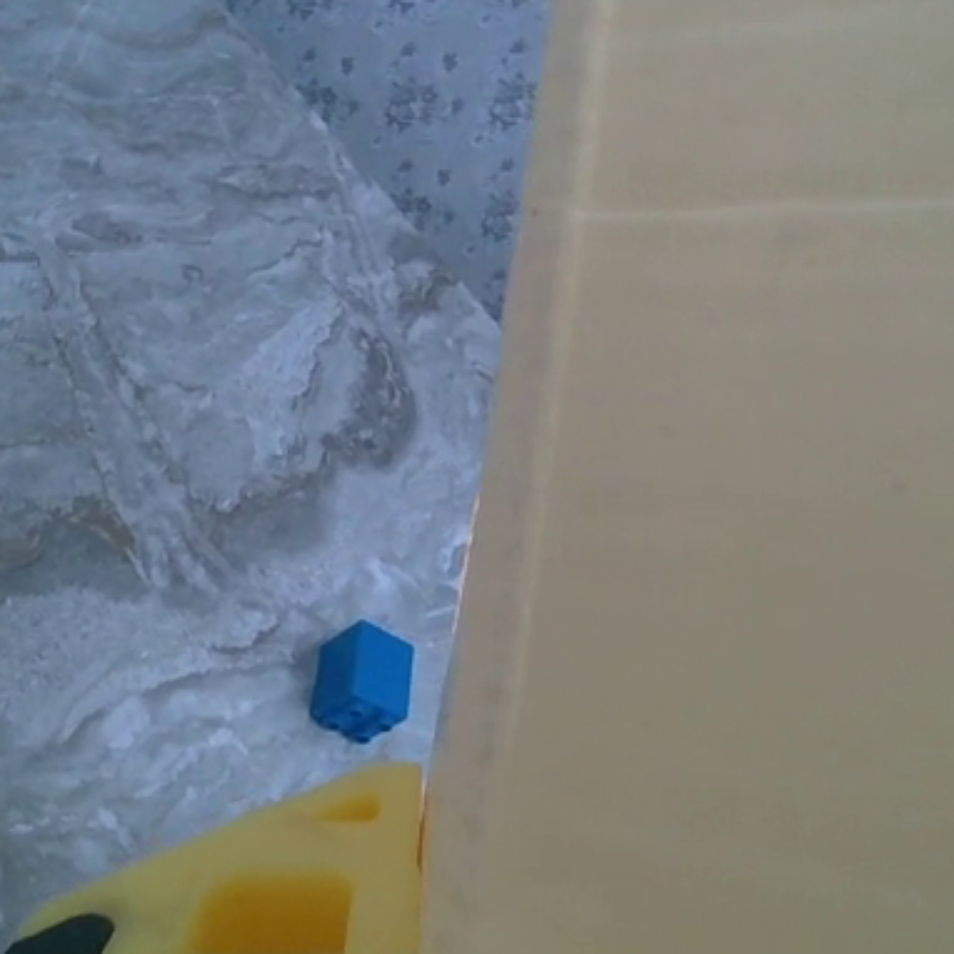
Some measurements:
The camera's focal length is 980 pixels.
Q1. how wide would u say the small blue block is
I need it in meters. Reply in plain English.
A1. Something like 0.041 m.

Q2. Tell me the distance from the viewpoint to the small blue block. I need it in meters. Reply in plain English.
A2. I'd estimate 0.437 m.

